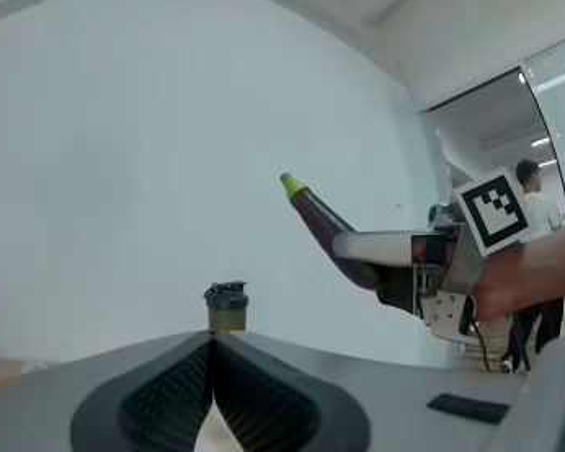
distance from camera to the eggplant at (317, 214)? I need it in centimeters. Somewhere near 27.3 centimeters.
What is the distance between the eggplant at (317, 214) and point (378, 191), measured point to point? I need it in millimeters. 1173 millimeters or so.
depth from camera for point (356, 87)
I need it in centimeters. Point (356, 87) sits about 143.3 centimeters away.
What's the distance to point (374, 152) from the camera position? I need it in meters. 1.388 meters.
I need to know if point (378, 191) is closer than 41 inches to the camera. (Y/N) N
